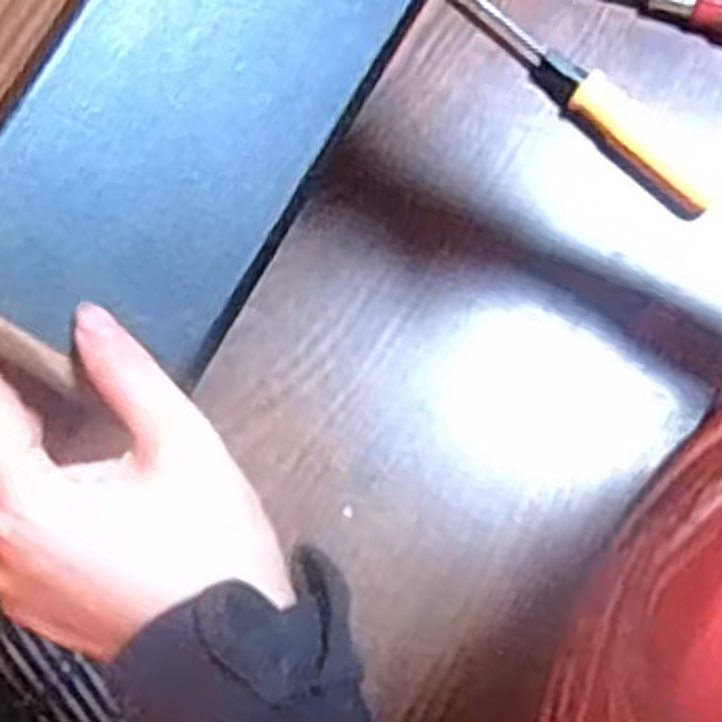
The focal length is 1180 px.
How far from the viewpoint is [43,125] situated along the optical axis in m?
0.324

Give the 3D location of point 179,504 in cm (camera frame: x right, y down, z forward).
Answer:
(-4.7, 3.7, 30.4)

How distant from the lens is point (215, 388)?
0.528 meters

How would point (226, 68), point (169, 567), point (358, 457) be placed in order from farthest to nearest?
point (358, 457) > point (226, 68) > point (169, 567)

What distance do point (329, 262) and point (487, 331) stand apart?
7.9cm

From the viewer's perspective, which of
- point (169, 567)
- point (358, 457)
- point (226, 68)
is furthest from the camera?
point (358, 457)

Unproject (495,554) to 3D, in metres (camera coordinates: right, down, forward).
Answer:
(0.058, 0.084, 0.531)

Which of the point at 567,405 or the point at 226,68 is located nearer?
the point at 226,68

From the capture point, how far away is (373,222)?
542 millimetres

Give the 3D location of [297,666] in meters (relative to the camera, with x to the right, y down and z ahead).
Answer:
(-0.016, 0.075, 0.293)

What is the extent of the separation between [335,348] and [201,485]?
238mm

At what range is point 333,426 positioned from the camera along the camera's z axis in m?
0.536

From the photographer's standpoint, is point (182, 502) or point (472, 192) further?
point (472, 192)

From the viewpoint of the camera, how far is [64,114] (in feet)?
1.073

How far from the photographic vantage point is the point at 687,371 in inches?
21.85

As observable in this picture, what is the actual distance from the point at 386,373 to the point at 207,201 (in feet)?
0.701

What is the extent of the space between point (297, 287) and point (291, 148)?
0.616ft

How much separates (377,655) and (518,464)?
106 millimetres

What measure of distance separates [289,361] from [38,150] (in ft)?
0.748

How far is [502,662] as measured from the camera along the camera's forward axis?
51.4 centimetres

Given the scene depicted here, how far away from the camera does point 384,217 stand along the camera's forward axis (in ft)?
1.785

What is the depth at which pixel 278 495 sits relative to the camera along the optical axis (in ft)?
1.724

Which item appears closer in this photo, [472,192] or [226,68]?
[226,68]
